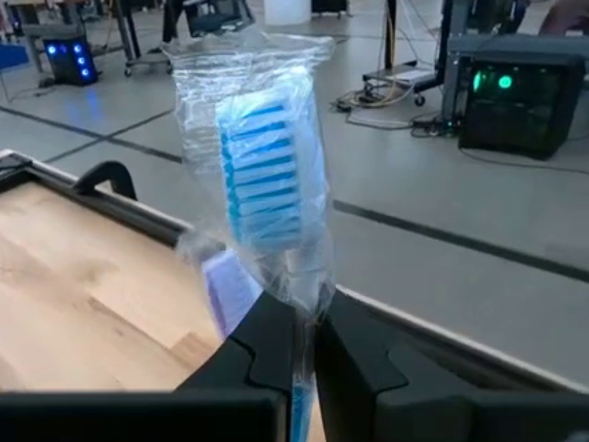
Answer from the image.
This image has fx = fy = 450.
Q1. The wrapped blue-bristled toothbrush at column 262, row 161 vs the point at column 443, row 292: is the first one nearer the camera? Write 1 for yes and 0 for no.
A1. 1

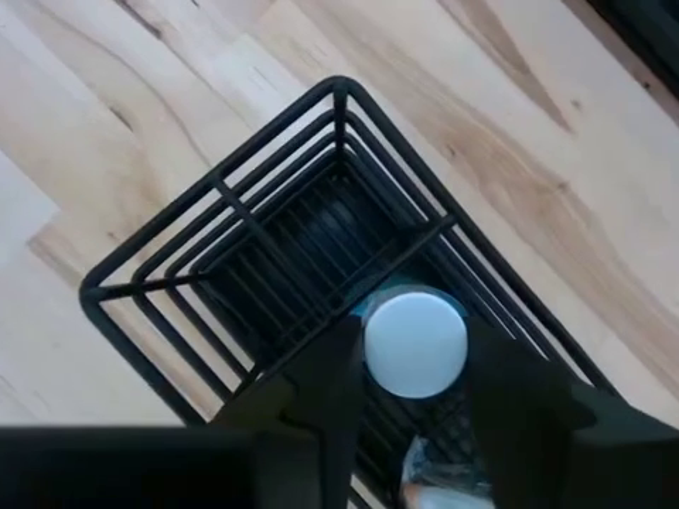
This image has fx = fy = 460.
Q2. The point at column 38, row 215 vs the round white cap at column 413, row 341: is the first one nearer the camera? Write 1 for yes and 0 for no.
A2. 0

